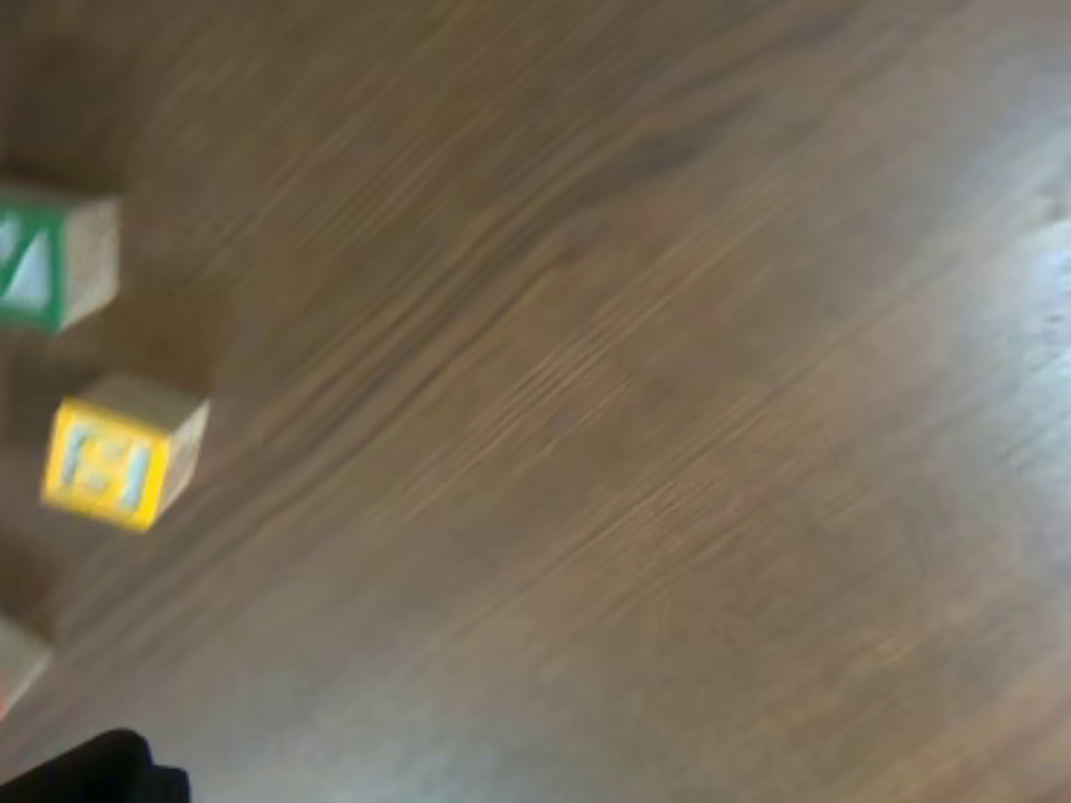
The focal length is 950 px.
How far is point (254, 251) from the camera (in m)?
0.27
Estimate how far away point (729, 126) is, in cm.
26.4
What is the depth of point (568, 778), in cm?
35.3
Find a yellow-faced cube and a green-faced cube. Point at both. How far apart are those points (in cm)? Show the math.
Yellow-faced cube: at (132, 423), depth ≈ 26.0 cm
Green-faced cube: at (30, 234), depth ≈ 23.7 cm
Gap across the image ≈ 4.9 cm
Depth gap = 26.0 - 23.7 = 2.3 cm
Straight-line distance = √(gap across the image² + depth gap²) = √(4.9² + 2.3²) = 5.4 cm
